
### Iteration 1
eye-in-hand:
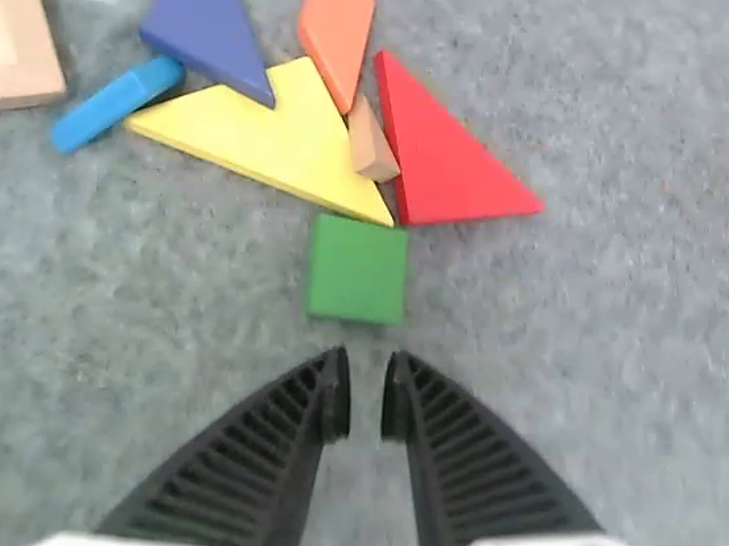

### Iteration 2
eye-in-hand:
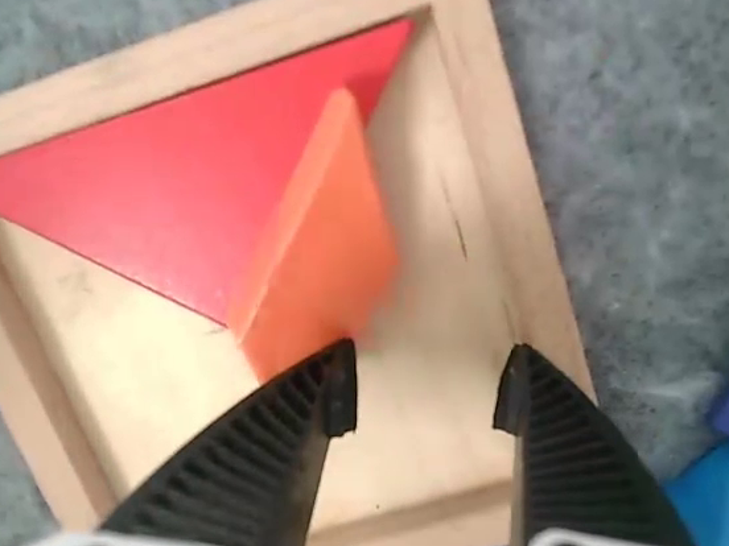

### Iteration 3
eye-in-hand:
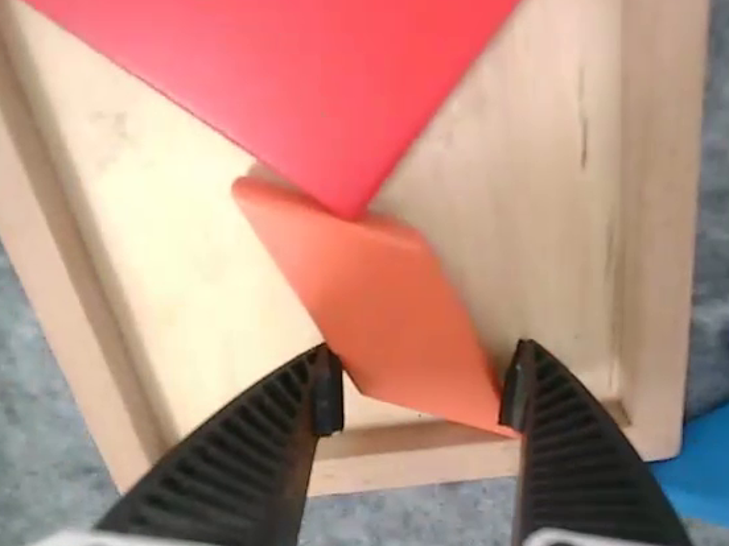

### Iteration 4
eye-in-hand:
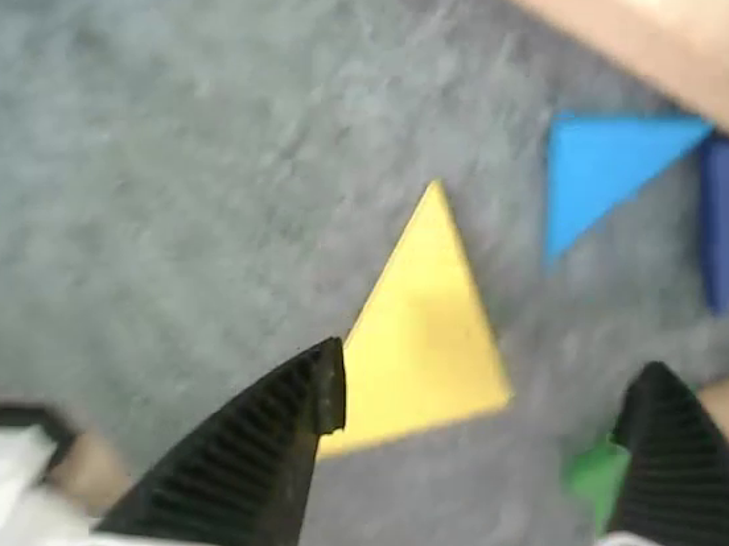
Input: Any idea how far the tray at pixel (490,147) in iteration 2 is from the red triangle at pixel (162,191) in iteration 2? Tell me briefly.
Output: roughly 6.6 cm
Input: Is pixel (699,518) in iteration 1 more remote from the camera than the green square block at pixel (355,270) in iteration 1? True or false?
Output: true
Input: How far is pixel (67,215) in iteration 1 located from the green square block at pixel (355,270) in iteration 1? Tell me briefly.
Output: Just about 9.2 cm.
